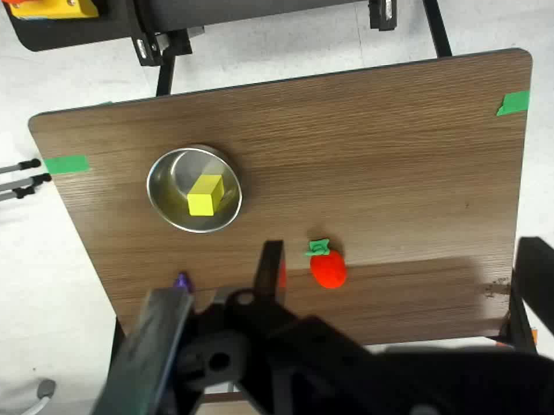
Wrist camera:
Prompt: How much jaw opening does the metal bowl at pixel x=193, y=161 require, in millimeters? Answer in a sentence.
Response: Side to side, the width of the metal bowl at pixel x=193, y=161 is about 117 mm.

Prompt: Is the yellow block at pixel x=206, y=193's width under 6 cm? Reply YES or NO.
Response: YES

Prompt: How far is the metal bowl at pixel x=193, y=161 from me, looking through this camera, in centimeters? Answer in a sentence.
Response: The range from the camera to the metal bowl at pixel x=193, y=161 is 56.7 cm.

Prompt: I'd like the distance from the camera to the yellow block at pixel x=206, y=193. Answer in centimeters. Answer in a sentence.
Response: Measured from the camera, the yellow block at pixel x=206, y=193 is 53.6 cm away.

